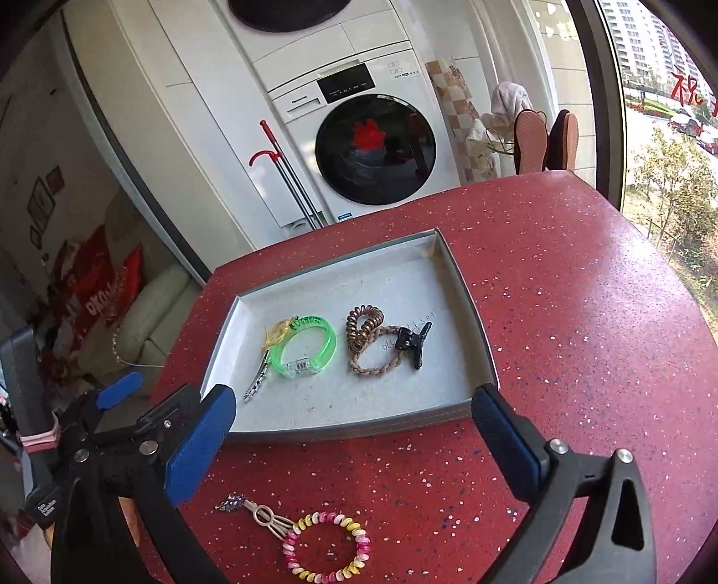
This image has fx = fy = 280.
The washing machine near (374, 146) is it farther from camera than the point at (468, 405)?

Yes

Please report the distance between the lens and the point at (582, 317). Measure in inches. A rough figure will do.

8

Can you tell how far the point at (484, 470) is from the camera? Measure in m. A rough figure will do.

0.15

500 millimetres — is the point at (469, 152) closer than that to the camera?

No

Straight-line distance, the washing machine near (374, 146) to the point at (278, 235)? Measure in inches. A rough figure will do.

24

